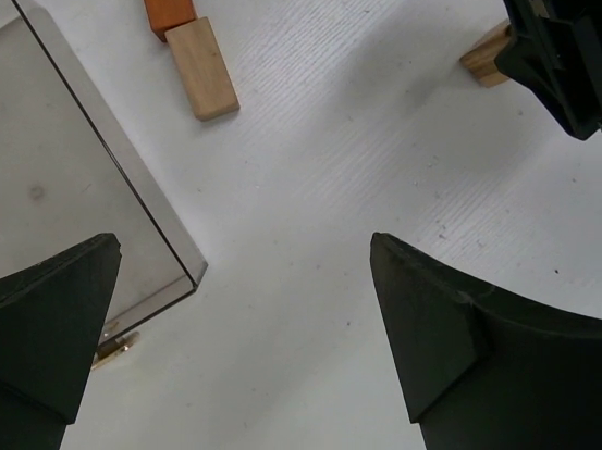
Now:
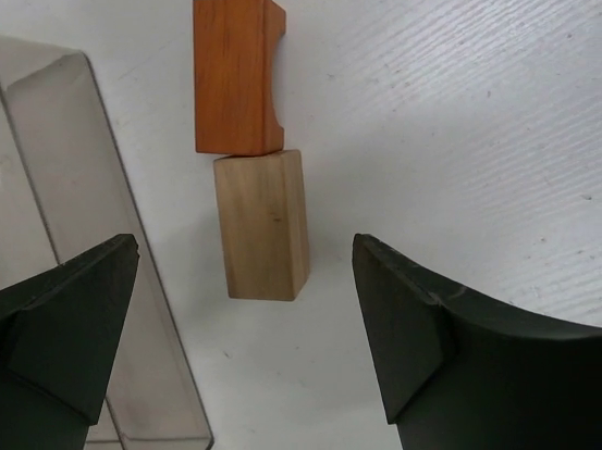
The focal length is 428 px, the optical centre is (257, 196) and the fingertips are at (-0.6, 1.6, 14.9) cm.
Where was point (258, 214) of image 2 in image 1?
[202, 54]
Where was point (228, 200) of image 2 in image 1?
[179, 52]
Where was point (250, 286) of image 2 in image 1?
[209, 103]
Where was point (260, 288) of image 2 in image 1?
[215, 102]
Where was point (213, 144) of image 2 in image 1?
[162, 20]
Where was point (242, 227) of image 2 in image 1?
[193, 65]
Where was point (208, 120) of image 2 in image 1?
[155, 7]
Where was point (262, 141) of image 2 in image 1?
[192, 11]
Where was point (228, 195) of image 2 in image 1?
[178, 49]
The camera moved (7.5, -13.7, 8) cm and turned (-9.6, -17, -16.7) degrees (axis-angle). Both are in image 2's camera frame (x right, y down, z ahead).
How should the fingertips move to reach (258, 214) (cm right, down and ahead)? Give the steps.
Match in image 1: (202, 54)
Lens distortion: small
With the camera's turn undone = (202, 54) rotated by (9.6, 17, 16.7) degrees = (388, -26)
Shift in y = -26 − 214 = -240 px
Pixels from centre = -26 − 196 = -222 px
Depth = (focal length × move down − pixels from centre × move ahead) ÷ shift = (428 × (-13.7) − (-222) × 8) ÷ (-240) = (-5863.6 − (-1776)) ÷ (-240) = -4087.6 ÷ (-240) = 17.0 cm
Right of the camera = (x − centre x) × depth ÷ focal length = (258 − 257) × 17.0 ÷ 428 = 0.0 cm
Down from the camera = (y − centre y) × depth ÷ focal length = (214 − 196) × 17.0 ÷ 428 = 0.7 cm
Offset = (right, down, depth) − fingertips = (0.0, 0.7, 17.0) − (-0.6, 1.6, 14.9) = (0.6, -0.9, 2.1) cm
Is that point where the fingertips would close? no
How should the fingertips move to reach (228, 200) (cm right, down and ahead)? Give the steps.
Match in image 1: (179, 52)
Lens distortion: small
With the camera's turn undone = (179, 52) rotated by (9.6, 17, 16.7) degrees = (364, -33)
Shift in y = -33 − 200 = -233 px
Pixels from centre = -33 − 196 = -229 px
Depth = (focal length × move down − pixels from centre × move ahead) ÷ shift = (428 × (-13.7) − (-229) × 8) ÷ (-233) = (-5863.6 − (-1832)) ÷ (-233) = -4031.6 ÷ (-233) = 17.3 cm
Right of the camera = (x − centre x) × depth ÷ focal length = (228 − 257) × 17.3 ÷ 428 = -1.2 cm
Down from the camera = (y − centre y) × depth ÷ focal length = (200 − 196) × 17.3 ÷ 428 = 0.2 cm
Offset = (right, down, depth) − fingertips = (-1.2, 0.2, 17.3) − (-0.6, 1.6, 14.9) = (-0.6, -1.4, 2.4) cm
Is that point where the fingertips would close? no
